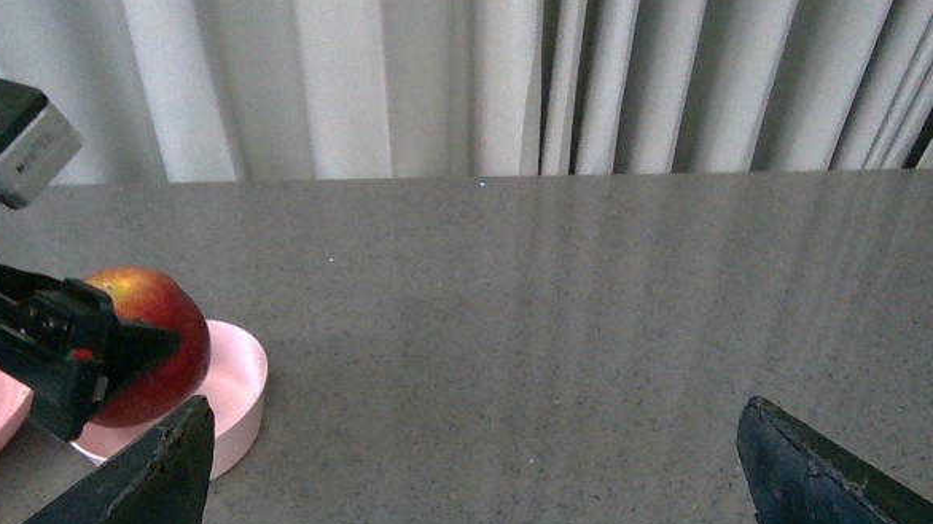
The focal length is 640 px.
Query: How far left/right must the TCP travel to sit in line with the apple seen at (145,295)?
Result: 15.2 centimeters to the left
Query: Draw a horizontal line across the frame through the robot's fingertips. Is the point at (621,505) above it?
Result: no
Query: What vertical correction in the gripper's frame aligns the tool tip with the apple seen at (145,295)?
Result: 10.4 centimeters down
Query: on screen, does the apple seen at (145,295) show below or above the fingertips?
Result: above
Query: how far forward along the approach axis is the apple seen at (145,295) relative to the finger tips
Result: about 20.0 centimeters
